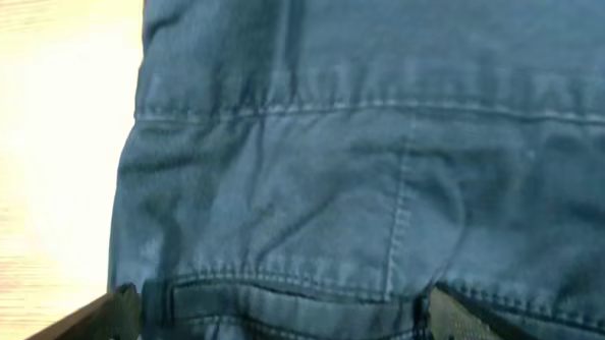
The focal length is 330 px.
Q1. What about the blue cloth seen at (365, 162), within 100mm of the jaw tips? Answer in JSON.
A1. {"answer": true}

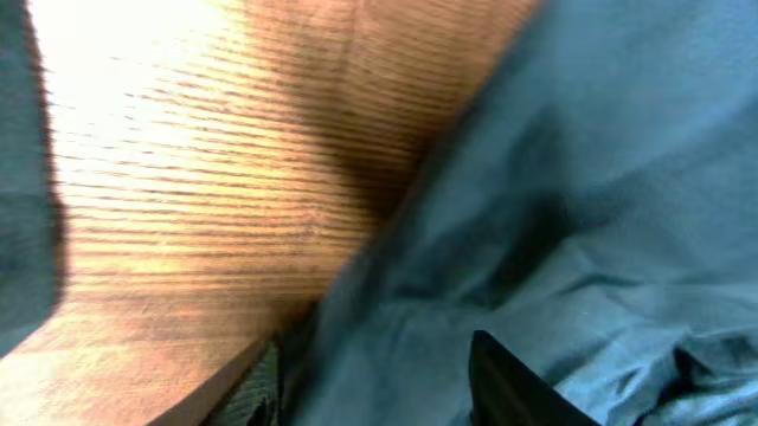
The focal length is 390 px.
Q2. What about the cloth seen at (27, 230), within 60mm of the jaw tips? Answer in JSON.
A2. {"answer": false}

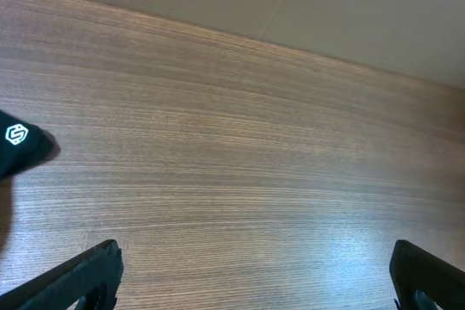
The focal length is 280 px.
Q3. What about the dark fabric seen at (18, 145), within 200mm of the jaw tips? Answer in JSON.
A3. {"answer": false}

